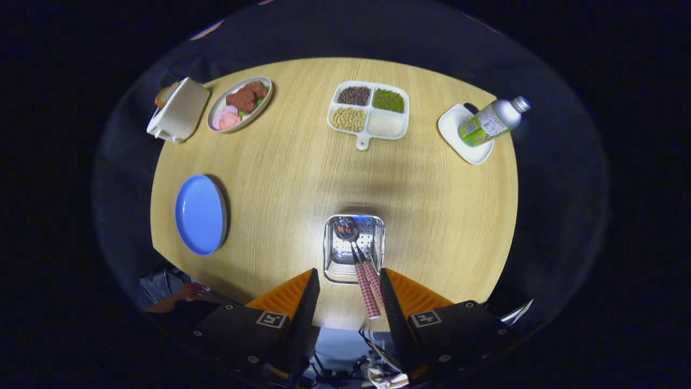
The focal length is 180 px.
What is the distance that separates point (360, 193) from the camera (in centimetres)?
30.8

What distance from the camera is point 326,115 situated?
1.045 ft

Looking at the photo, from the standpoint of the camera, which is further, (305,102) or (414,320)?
(305,102)

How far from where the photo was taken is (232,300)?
315 millimetres

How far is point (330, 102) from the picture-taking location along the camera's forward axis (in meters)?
0.320

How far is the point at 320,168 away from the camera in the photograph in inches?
12.38

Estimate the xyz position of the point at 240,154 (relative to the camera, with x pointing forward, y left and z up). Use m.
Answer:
(0.328, 0.244, 0.120)

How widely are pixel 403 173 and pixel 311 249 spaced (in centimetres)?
23.1

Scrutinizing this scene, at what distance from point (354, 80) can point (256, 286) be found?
0.586 metres

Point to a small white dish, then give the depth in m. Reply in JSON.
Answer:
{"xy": [452, 129], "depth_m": 0.297}

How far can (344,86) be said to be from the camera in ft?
1.012

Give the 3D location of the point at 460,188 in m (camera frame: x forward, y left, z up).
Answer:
(0.297, -0.215, 0.030)

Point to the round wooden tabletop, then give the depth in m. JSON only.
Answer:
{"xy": [291, 178], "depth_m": 0.318}

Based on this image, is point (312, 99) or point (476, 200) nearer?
point (476, 200)

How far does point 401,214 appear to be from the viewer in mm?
302

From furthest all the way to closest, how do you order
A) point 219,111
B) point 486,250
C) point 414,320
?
point 219,111 → point 486,250 → point 414,320

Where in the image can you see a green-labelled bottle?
(491, 122)

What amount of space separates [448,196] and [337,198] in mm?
210

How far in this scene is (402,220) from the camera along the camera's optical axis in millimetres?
302

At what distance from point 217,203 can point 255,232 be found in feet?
0.407
